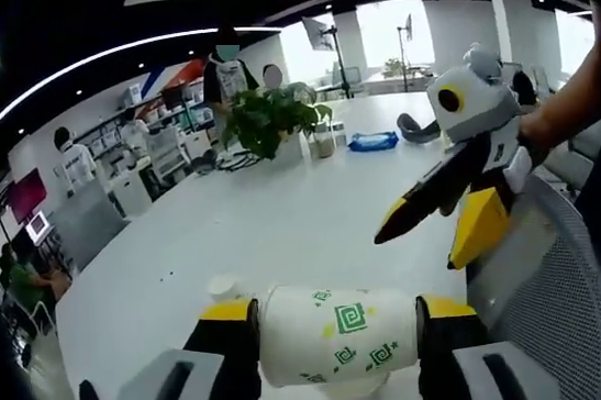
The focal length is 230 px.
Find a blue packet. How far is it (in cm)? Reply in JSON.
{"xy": [381, 141], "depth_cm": 79.5}
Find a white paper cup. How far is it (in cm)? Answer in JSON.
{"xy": [323, 336], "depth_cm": 9.3}
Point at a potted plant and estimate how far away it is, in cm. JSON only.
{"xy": [265, 119], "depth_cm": 69.3}
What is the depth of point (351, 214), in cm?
51.3
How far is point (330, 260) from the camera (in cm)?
40.6
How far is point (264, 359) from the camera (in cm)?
8.6
